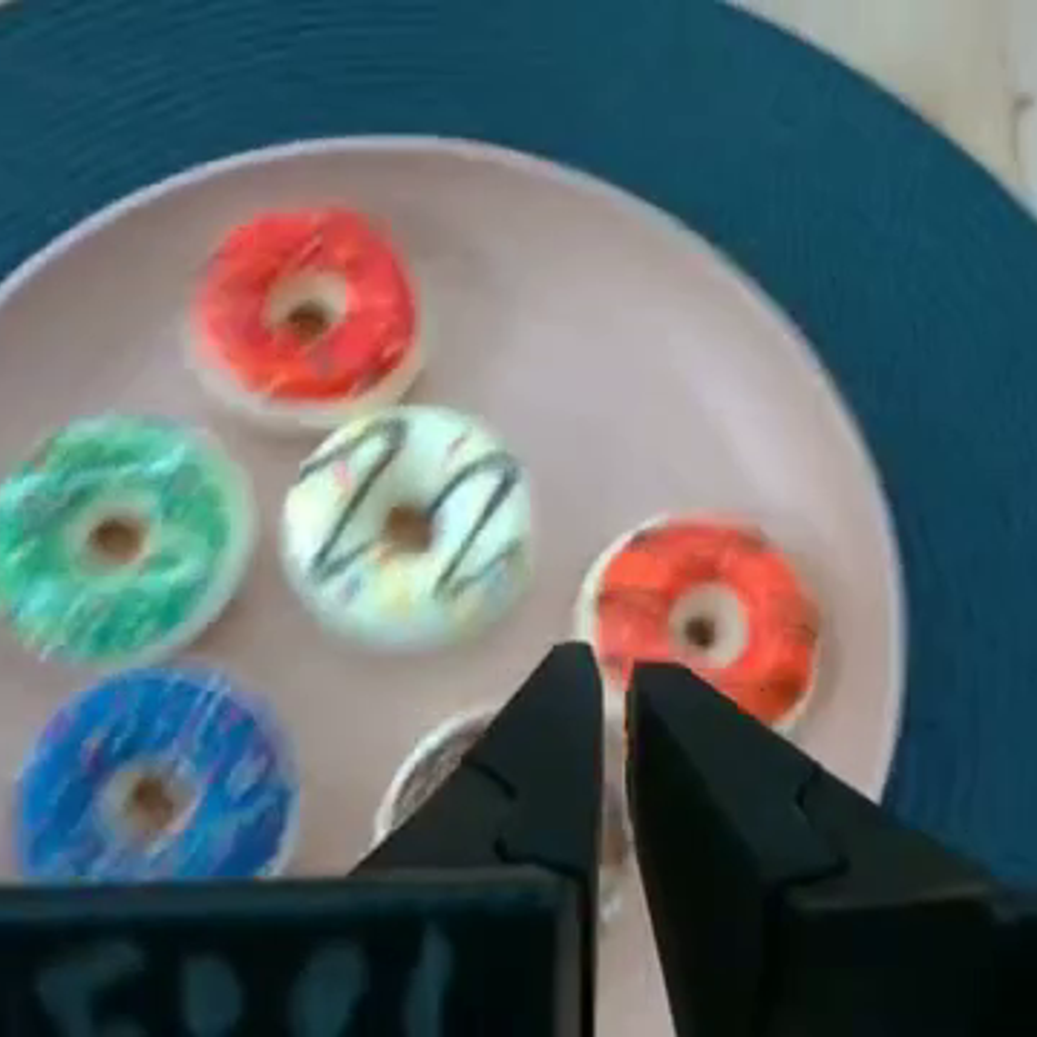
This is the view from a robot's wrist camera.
the red-iced donut at (303, 349) width estimate: 4.3 cm
